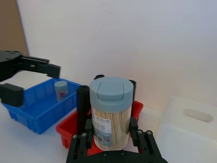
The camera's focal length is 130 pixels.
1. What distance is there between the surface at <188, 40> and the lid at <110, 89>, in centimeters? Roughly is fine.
39 cm.
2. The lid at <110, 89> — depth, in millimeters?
130 mm.
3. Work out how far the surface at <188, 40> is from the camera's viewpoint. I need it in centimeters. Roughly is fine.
41 cm.
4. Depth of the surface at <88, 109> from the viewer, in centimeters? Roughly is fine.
37 cm.
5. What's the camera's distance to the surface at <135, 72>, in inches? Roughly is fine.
21 in.
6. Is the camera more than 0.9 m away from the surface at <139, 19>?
Nope.
